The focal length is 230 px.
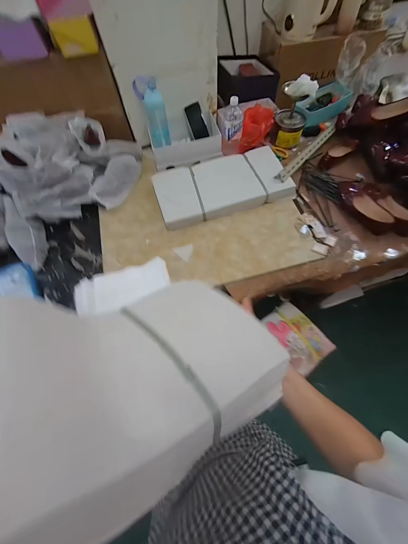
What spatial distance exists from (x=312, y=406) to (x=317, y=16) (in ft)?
4.619

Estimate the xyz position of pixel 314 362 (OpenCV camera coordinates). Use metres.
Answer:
(0.430, 0.354, 0.883)

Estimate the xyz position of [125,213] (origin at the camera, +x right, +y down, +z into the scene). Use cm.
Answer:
(-32.1, -23.8, 92.6)

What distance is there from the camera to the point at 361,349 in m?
1.648

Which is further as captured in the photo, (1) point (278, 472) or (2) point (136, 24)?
(2) point (136, 24)

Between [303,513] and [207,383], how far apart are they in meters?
0.135

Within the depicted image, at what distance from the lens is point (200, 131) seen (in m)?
1.078

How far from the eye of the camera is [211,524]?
25.0cm

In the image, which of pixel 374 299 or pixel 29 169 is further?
pixel 374 299

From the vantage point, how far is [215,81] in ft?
3.060

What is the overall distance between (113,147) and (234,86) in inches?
26.08

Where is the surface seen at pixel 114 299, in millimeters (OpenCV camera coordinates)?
(-293, 90, 741)

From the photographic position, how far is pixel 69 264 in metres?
0.901

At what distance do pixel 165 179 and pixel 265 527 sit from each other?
998 millimetres

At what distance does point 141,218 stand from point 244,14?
1.047 metres

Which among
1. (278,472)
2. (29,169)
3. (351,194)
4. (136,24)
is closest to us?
(278,472)

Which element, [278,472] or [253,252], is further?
[253,252]

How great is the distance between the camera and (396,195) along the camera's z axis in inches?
37.68

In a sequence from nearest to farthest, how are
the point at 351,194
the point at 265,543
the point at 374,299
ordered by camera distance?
1. the point at 265,543
2. the point at 351,194
3. the point at 374,299

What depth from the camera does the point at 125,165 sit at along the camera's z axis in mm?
1000

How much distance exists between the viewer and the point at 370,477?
0.876ft

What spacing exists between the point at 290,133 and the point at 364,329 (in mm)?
1411

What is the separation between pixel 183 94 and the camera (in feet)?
3.075
